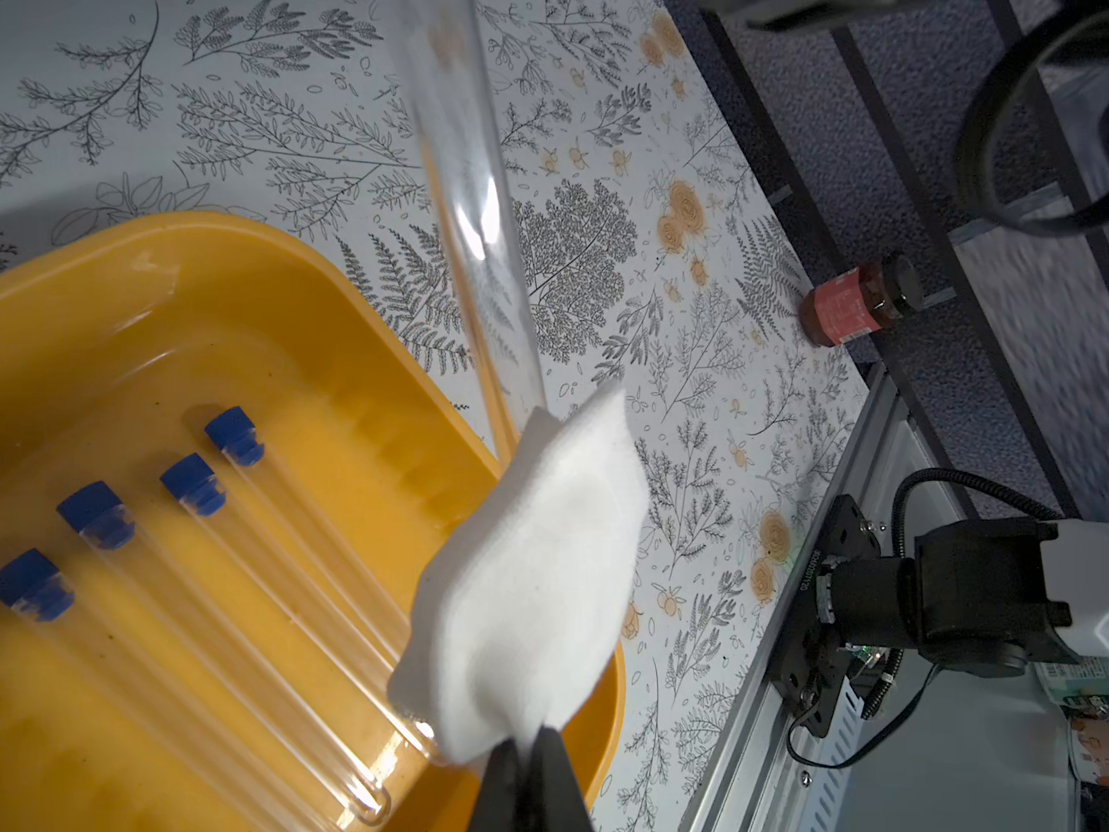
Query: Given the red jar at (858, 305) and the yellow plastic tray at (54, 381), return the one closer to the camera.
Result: The yellow plastic tray.
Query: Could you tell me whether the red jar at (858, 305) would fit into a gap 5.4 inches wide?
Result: Yep.
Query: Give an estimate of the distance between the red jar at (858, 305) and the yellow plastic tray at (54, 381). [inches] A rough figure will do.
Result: 22 inches.
